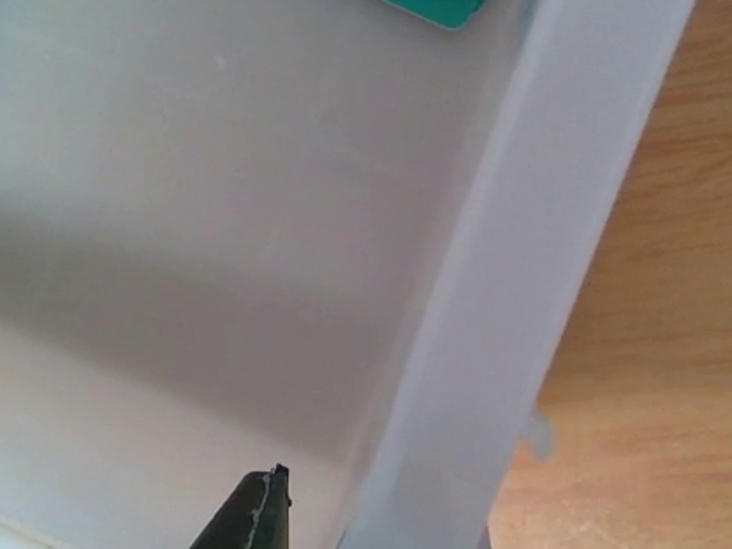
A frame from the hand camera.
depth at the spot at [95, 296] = 13.9 cm
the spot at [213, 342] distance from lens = 13.7 cm
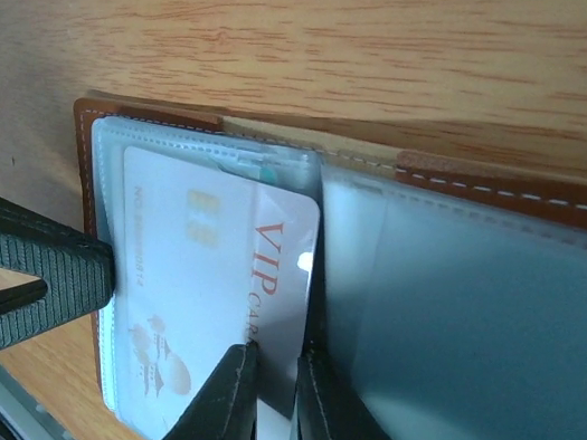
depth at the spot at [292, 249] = 8.1 cm
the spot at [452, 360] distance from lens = 7.0 cm
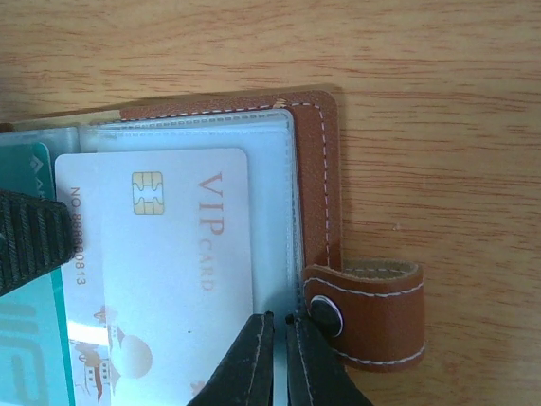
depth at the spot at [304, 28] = 8.8 cm
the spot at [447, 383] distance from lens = 8.9 cm
